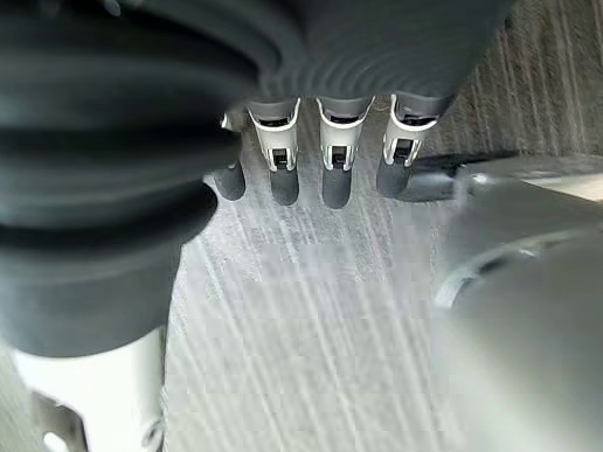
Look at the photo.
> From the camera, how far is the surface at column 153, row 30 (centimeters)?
4.6cm.
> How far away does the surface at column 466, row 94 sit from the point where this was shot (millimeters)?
About 568mm from the camera.
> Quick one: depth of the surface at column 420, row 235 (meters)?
0.657m.
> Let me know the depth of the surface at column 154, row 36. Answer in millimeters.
Maybe 47mm.
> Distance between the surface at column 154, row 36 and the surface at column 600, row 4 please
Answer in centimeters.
Around 65.6cm.
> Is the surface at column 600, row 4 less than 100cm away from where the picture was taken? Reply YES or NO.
YES
